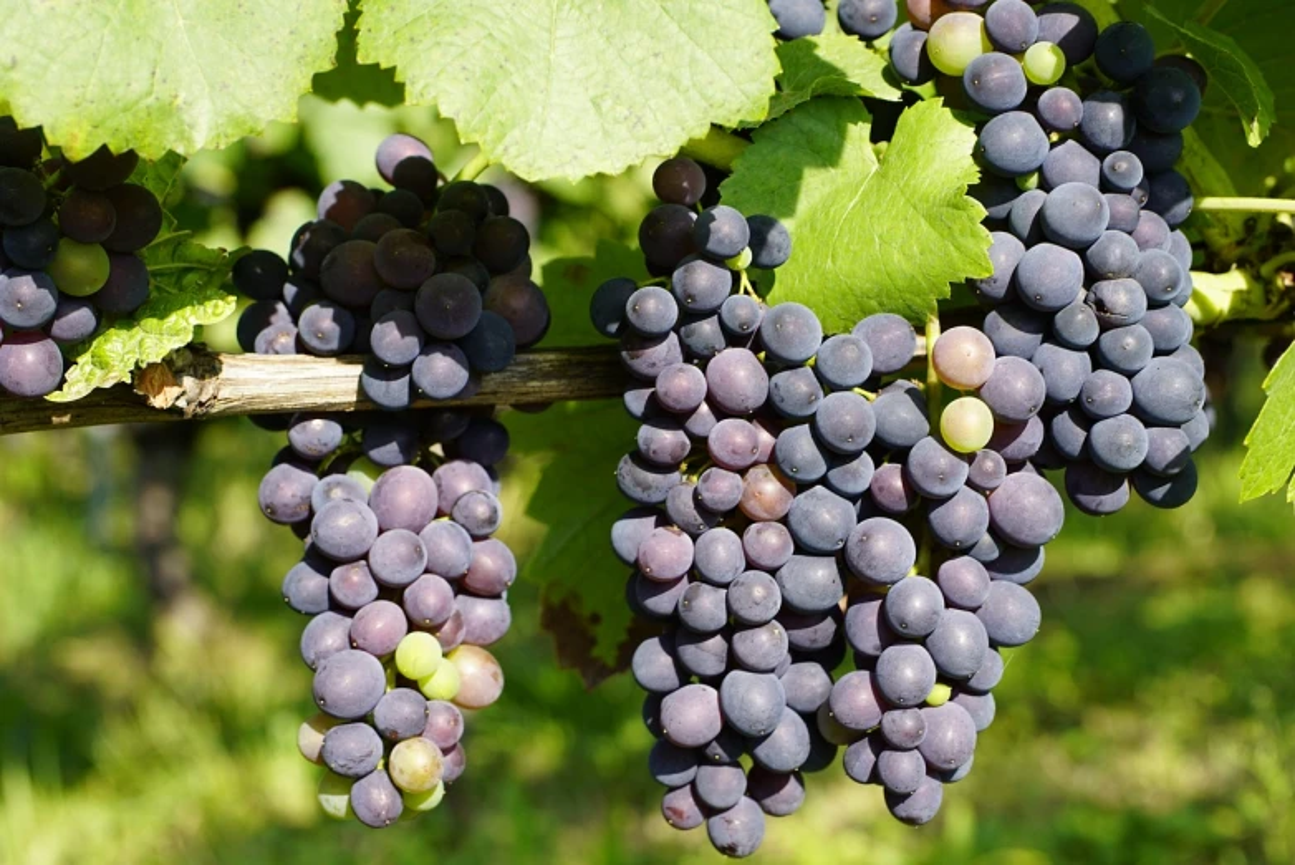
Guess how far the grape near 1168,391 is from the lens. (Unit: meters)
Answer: about 0.392 m
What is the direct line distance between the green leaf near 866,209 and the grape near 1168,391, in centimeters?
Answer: about 7.7 cm
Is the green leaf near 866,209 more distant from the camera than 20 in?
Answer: no
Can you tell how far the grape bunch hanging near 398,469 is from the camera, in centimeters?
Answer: about 41.6 cm
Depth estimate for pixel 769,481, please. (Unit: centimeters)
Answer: about 39.6 cm
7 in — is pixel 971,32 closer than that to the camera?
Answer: no
